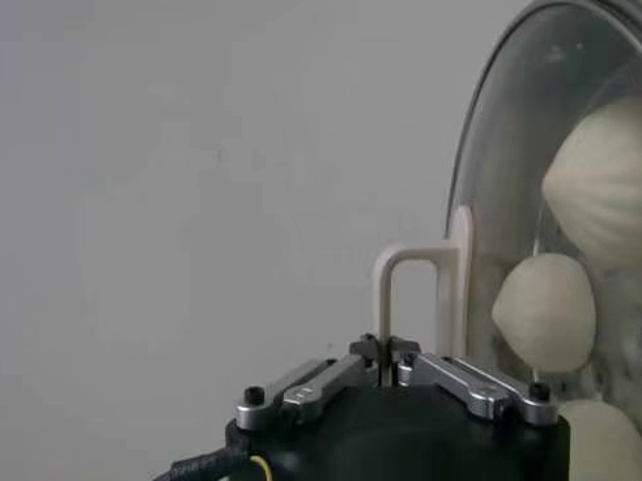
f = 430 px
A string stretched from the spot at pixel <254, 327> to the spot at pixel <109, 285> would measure 173 millimetres.
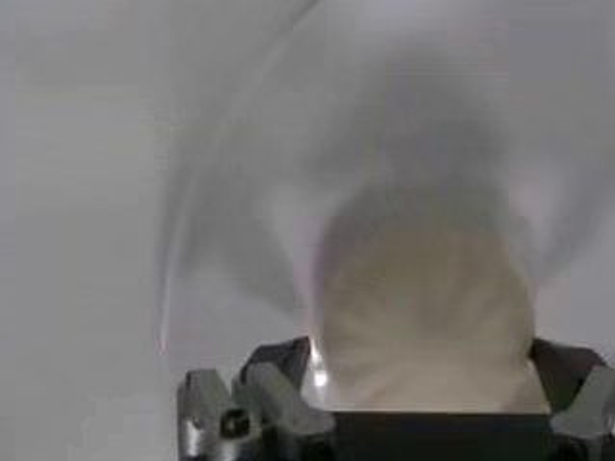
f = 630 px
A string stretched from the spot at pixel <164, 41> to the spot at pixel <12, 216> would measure 90 millimetres.
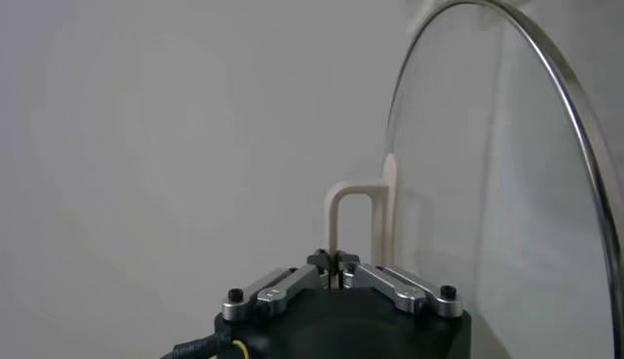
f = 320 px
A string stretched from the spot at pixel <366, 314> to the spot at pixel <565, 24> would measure 411 millimetres.
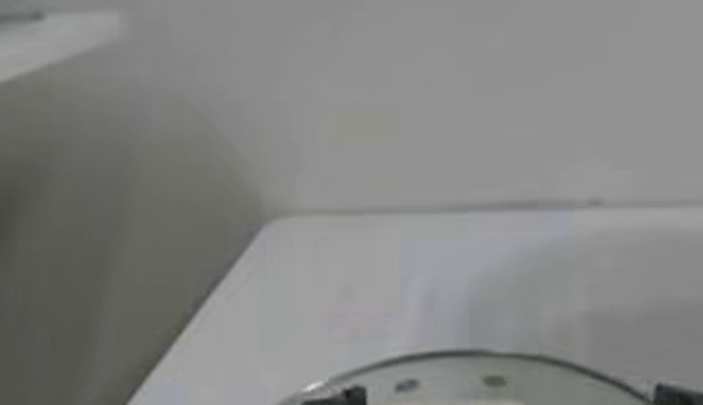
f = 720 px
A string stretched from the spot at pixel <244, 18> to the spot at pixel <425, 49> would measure 162 millimetres.
